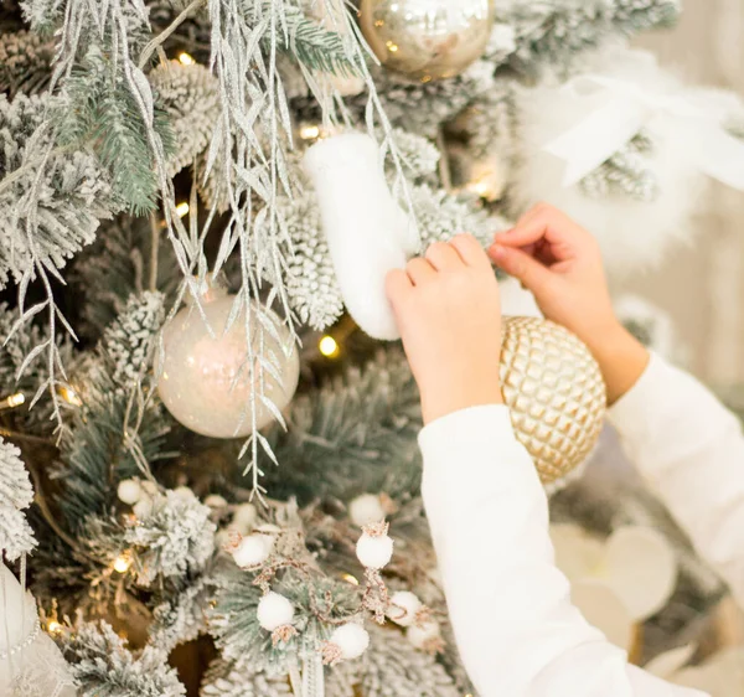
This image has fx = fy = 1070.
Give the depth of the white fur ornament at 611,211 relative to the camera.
799 millimeters

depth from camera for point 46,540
622 millimeters

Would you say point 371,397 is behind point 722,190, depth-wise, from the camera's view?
no

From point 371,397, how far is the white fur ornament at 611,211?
257 millimeters

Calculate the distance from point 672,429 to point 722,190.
198 millimeters

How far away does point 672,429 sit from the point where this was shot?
739 millimeters

